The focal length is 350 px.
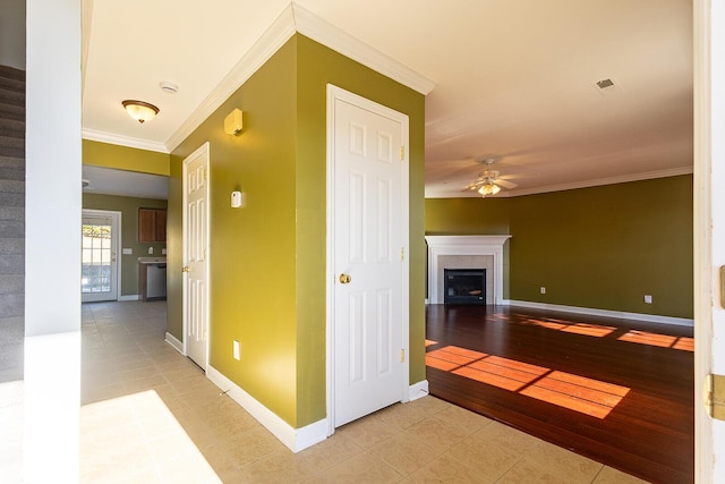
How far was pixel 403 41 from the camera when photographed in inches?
87.9

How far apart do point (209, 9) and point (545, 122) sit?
127 inches

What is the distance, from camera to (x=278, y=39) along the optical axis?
6.98 ft

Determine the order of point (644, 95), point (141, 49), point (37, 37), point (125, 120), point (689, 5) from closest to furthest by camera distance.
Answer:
point (37, 37)
point (689, 5)
point (141, 49)
point (644, 95)
point (125, 120)

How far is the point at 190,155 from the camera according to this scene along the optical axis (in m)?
3.68

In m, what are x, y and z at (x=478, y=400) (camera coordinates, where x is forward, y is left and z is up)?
(2.69, -0.89, -1.21)

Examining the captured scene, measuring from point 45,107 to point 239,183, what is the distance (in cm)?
164

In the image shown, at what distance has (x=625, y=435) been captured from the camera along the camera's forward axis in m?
2.21

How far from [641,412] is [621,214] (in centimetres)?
467

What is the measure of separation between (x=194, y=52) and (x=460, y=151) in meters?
3.37

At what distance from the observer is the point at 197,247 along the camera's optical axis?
3.52m

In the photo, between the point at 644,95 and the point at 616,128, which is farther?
the point at 616,128

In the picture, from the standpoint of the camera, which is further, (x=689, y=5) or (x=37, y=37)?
(x=689, y=5)

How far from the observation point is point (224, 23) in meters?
2.06

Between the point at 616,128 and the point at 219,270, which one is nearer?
the point at 219,270

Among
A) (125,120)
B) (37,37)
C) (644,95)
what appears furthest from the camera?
(125,120)

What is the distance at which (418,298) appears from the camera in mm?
2748

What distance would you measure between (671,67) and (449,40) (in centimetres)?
174

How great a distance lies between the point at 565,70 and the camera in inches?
103

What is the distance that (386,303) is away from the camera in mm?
2477

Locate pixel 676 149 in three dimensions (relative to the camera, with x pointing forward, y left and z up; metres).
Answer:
(4.49, -4.02, 1.19)

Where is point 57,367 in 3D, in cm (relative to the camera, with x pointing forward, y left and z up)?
(106, 92, -38)

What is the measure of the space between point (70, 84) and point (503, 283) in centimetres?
784
